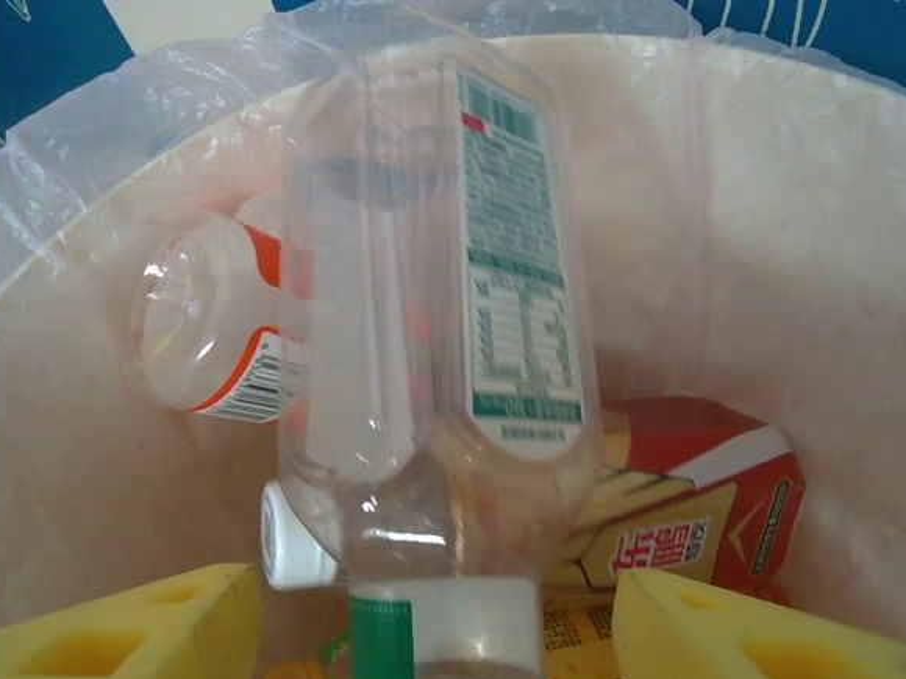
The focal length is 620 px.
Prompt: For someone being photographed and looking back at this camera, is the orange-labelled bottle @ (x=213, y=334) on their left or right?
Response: Right

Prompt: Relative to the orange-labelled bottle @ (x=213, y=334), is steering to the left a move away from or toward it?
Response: Toward

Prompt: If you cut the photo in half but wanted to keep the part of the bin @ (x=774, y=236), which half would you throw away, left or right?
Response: Left

